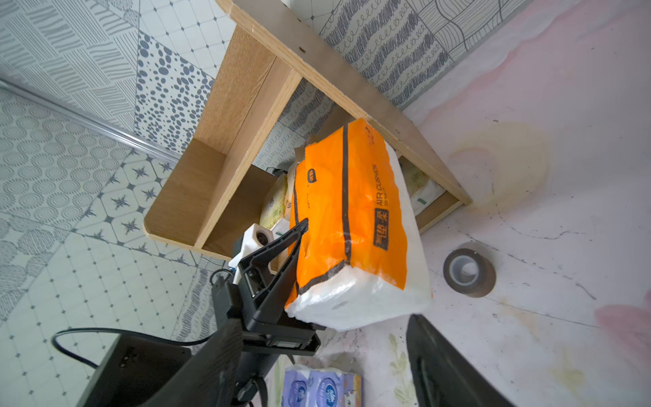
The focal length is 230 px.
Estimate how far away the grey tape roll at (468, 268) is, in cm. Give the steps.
Real size ≈ 5.6 cm
Opposite edges: (457, 291), (481, 254)
Apparent size = √((481 - 457)² + (291 - 254)²) = 44 px
Distance = focal length · real size / apparent size = 230 · 5.6 / 44 = 29.3 cm
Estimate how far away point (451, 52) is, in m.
0.51
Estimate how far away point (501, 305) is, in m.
0.28
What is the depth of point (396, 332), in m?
0.38
